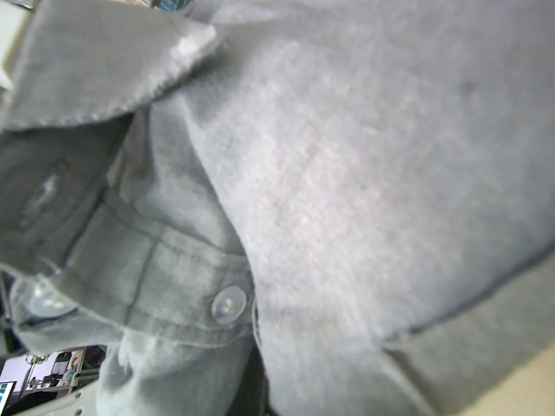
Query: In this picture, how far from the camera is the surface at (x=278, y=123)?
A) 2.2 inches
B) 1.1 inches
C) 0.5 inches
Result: A
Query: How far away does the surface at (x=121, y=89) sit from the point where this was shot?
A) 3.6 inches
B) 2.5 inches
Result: B
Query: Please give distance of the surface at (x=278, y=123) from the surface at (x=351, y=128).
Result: 0.7 inches.
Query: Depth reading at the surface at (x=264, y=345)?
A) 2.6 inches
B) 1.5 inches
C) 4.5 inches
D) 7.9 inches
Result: A
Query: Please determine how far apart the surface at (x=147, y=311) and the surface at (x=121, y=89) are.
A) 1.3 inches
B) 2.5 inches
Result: B
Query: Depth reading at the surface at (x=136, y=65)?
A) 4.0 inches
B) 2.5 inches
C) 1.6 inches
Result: B
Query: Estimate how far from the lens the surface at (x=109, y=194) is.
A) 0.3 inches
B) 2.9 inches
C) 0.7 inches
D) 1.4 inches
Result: B
